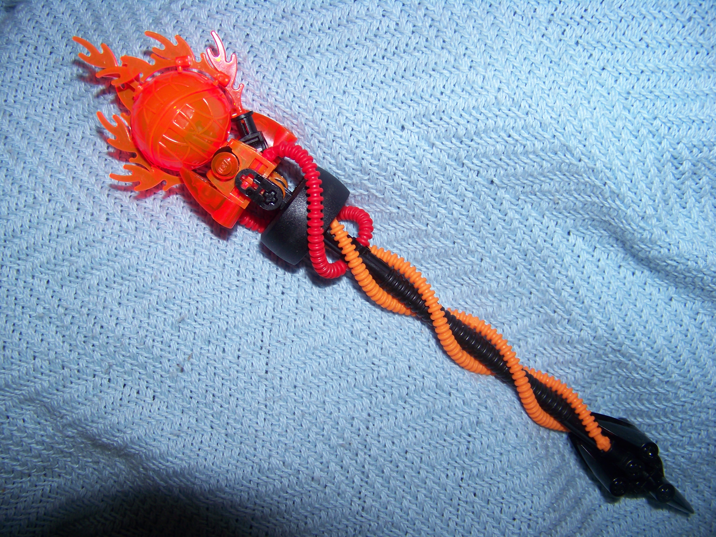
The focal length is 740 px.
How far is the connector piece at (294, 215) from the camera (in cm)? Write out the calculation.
Edge pixels: (335, 177), (276, 255)
Physical size ≈ 3.1 cm
Size in pixels = √((335 - 276)² + (255 - 177)²) = 98 px
Depth = focal length · physical size / size in pixels = 740 · 3.1 / 98 = 23.4 cm
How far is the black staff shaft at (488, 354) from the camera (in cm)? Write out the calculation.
Edge pixels: (336, 226), (688, 513)
Physical size ≈ 14.8 cm
Size in pixels = √((688 - 336)² + (513 - 226)²) = 454 px
Depth = focal length · physical size / size in pixels = 740 · 14.8 / 454 = 24.1 cm
